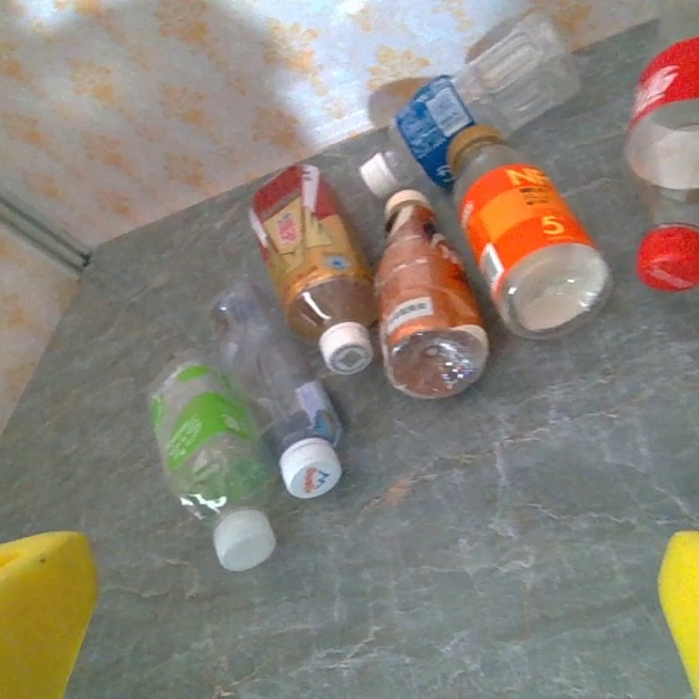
> To stack the green-labelled bottle located at 203,439 on top of the orange-labelled bottle located at 523,219, which way across the picture must the green-labelled bottle located at 203,439 be moved, right or left?
Right
> Dragging the orange-labelled bottle located at 523,219 to the right in the image: toward the centre or away from the centre?
Away from the centre
